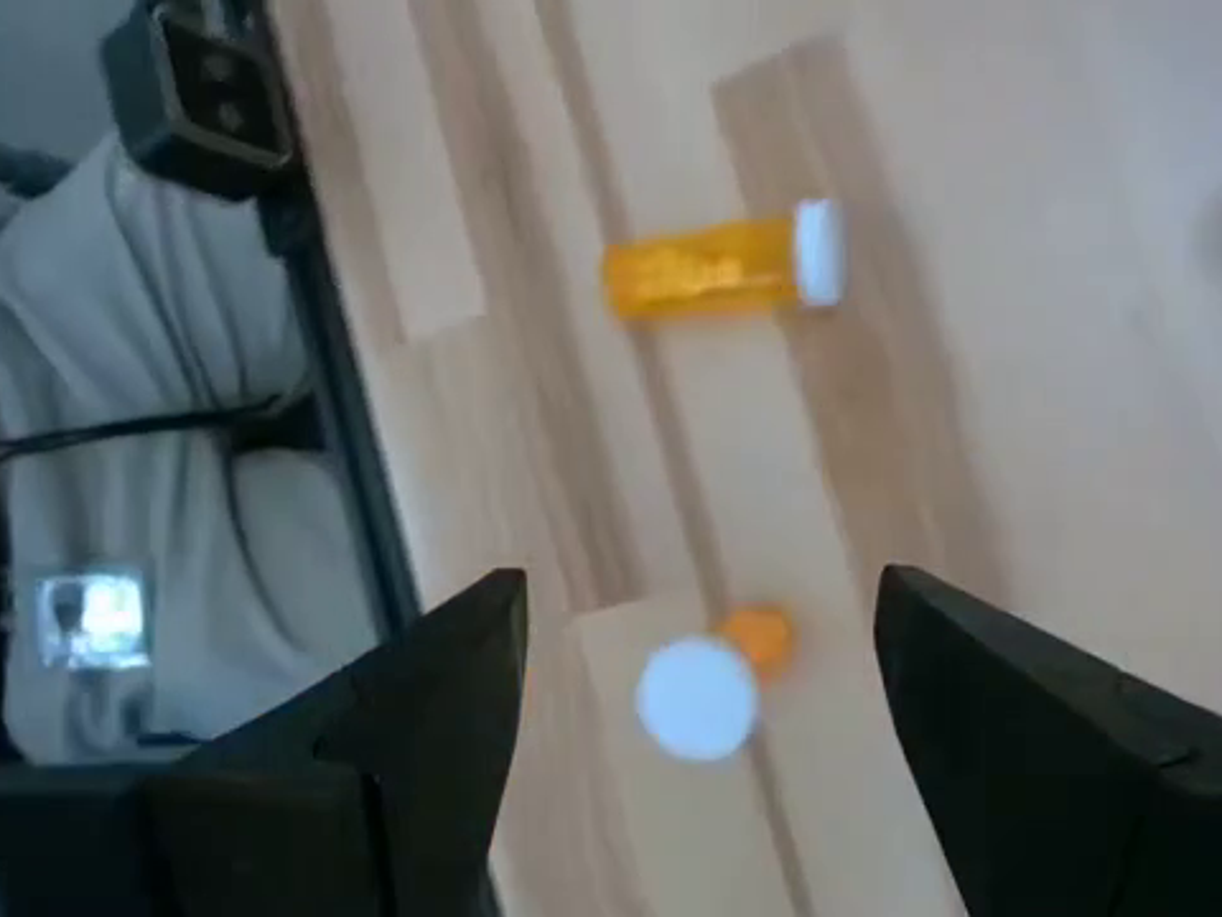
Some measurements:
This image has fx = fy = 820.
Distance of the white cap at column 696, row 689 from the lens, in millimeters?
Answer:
180 mm
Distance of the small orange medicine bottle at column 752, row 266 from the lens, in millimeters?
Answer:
218 mm
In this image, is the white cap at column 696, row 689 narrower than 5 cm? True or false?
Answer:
true
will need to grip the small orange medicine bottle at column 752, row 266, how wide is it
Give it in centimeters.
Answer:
2.3 cm
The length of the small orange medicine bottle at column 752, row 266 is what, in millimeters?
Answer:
66 mm
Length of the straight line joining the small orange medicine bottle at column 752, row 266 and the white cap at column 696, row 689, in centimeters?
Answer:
11.0 cm
